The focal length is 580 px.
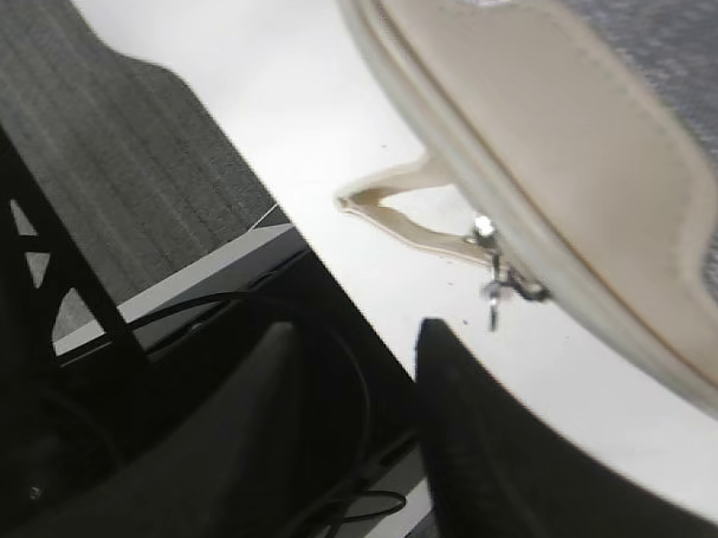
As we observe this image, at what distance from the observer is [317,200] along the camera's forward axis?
0.276 m

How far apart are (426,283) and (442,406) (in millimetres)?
168

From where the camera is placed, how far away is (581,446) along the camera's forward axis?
0.802 ft

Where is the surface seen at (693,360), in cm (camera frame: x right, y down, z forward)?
(6.2, 1.7, 10.9)

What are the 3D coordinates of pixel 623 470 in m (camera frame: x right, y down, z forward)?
(0.108, 0.081, 0.240)

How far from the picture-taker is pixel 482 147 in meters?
0.119

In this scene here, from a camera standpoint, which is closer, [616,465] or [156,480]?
[156,480]

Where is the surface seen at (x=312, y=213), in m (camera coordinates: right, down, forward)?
(-0.022, -0.027, 0.277)

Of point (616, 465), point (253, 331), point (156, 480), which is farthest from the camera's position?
point (253, 331)

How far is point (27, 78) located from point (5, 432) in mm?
1493

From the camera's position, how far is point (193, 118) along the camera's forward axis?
4.462 feet

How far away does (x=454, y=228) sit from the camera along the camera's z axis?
0.827 ft

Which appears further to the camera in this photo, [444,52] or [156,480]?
[444,52]

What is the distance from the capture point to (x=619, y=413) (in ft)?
0.778

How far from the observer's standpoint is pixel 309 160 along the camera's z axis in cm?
27.5

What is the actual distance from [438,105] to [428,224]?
13.6cm

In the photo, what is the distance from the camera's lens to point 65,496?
0.333m

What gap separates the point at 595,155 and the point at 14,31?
1.820m

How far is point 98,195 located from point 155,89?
315mm

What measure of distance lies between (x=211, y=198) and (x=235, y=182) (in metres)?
0.077

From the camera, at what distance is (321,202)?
0.903ft

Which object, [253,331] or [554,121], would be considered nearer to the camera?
[554,121]

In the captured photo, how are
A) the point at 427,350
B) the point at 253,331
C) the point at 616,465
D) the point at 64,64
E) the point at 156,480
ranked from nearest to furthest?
the point at 156,480 < the point at 427,350 < the point at 616,465 < the point at 253,331 < the point at 64,64
